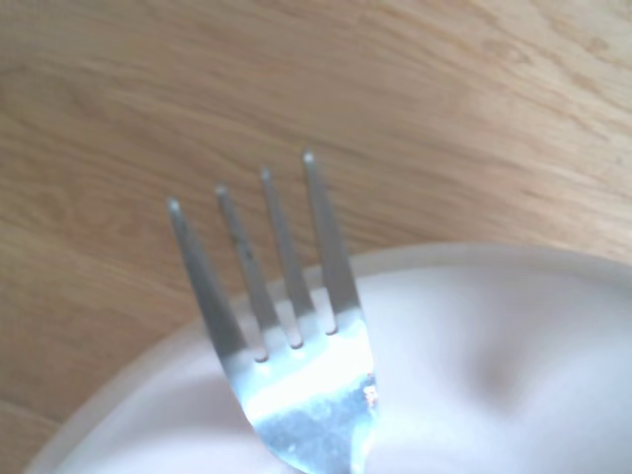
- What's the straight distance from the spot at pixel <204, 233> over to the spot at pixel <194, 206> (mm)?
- 10 mm
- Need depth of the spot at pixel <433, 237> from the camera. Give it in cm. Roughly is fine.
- 21 cm
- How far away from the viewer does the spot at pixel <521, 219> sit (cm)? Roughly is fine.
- 21 cm
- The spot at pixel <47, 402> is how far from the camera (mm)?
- 194 mm
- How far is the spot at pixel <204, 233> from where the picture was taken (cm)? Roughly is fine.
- 20 cm
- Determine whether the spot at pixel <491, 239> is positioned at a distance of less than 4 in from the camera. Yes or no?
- No
